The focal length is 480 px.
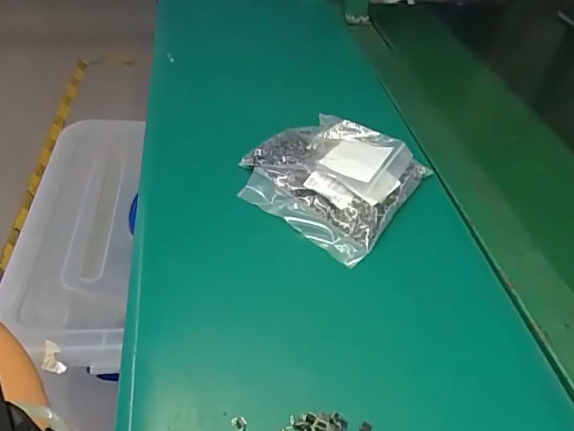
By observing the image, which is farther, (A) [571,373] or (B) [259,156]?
(B) [259,156]

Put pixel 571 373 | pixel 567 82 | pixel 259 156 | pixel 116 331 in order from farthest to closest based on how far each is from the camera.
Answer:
pixel 567 82
pixel 116 331
pixel 259 156
pixel 571 373

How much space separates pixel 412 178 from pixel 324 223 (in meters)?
0.116

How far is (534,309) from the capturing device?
391 mm

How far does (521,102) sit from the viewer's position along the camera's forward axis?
103.8 cm

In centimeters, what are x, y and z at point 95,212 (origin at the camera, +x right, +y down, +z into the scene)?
(-38.6, -0.5, 94.2)

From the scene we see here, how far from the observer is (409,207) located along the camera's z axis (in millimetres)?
459

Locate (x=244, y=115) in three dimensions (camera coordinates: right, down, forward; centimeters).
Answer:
(-11.3, -26.3, 125.0)

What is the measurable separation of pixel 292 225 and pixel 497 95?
0.808 meters

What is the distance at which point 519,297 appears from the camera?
1.309 feet

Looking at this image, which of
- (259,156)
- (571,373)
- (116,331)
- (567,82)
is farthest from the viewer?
(567,82)

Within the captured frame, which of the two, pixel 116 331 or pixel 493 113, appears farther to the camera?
pixel 493 113

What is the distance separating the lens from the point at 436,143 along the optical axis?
3.405ft

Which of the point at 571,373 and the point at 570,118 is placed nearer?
the point at 571,373

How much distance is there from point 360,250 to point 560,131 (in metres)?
0.934

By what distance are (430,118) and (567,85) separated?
0.292 meters

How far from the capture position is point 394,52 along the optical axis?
770 mm

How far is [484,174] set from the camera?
1.061 meters

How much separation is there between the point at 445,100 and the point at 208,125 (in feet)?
2.033

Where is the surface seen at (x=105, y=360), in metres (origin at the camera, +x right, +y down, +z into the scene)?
(-0.271, 0.215, 0.699)

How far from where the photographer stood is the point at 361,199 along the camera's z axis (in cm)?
42.9

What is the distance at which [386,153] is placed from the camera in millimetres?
467

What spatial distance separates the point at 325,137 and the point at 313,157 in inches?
1.29
